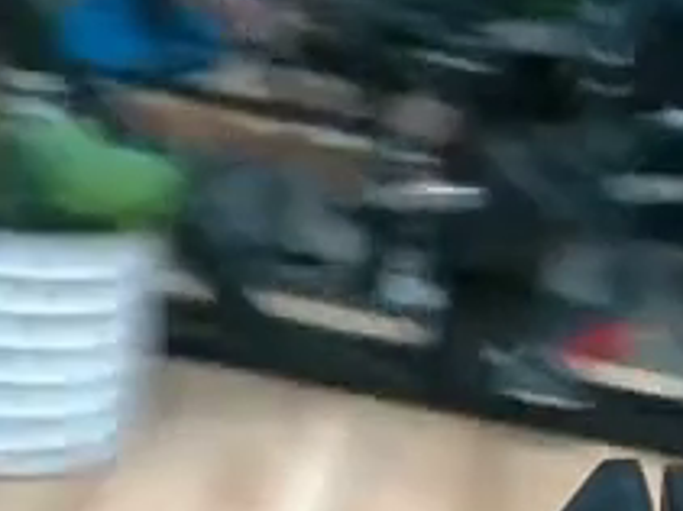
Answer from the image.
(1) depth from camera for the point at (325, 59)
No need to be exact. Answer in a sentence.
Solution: I'd estimate 88 inches.
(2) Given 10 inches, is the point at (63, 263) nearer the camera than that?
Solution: nope
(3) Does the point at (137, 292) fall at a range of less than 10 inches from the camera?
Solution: nope
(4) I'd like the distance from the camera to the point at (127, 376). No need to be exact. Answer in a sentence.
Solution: The point at (127, 376) sits about 23 inches away.
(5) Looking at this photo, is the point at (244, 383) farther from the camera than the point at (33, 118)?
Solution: yep
